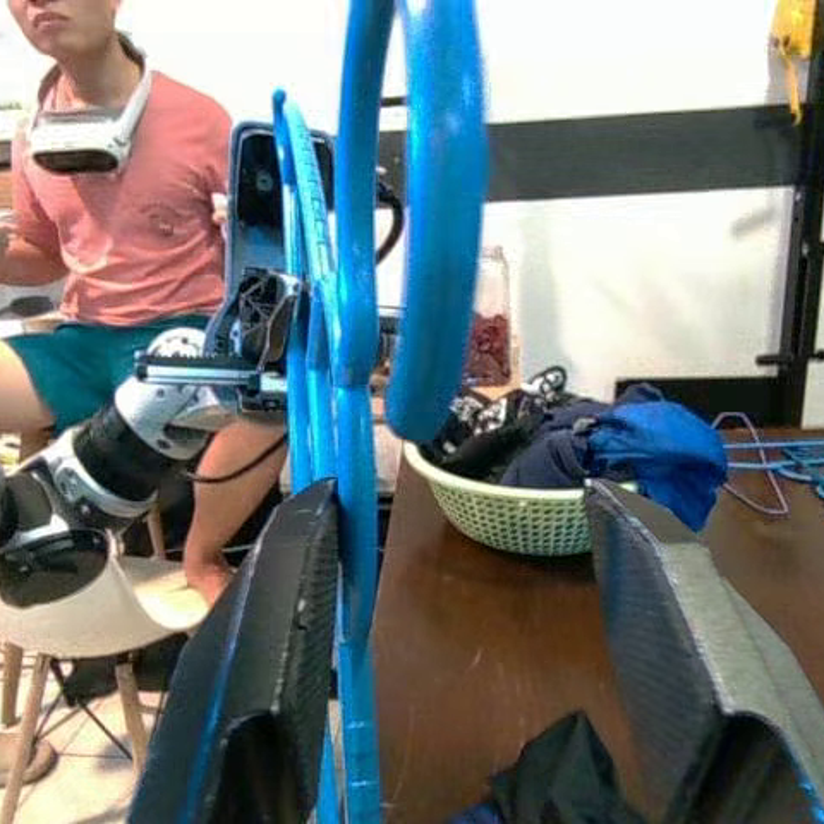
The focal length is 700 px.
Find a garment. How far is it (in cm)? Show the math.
Pixel: (134, 236)
Edges: (14, 192), (210, 202)
Size in pixels = sqrt((210 - 14)**2 + (202 - 192)**2) = 196 px
True size ~ 33.3 cm
Distance from the camera = focal length * true size / size in pixels = 700 * 33.3 / 196 = 118.9 cm
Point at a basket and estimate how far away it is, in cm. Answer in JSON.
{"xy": [522, 522], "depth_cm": 60.0}
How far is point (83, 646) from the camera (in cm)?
101.4
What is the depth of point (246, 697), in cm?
6.7
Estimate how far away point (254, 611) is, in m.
0.077
